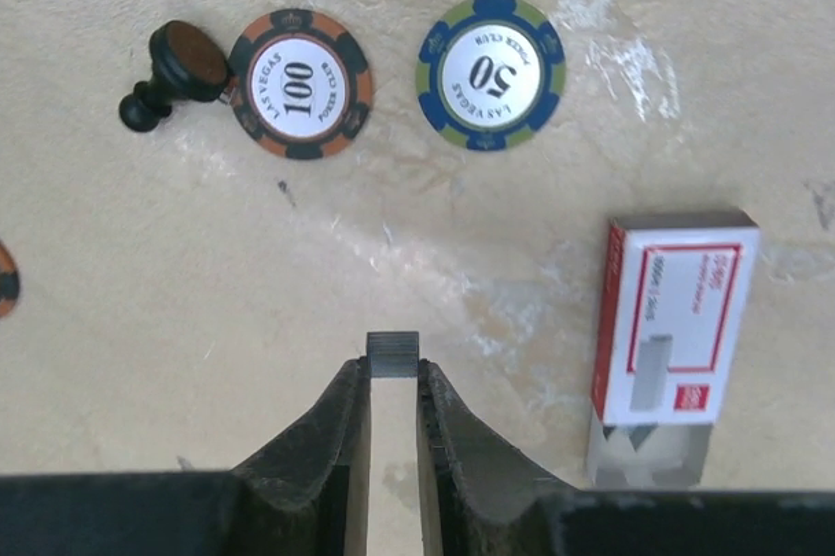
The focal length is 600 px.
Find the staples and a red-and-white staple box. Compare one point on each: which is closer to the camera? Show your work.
Staples: pixel (393, 353), depth ≈ 14.8 cm
Red-and-white staple box: pixel (672, 321), depth ≈ 17.6 cm
Depths: 14.8 < 17.6
Answer: staples
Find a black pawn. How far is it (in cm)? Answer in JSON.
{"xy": [170, 72], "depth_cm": 14.5}
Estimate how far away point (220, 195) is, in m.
0.181
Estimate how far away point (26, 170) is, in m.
0.180
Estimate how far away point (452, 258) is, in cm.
18.7
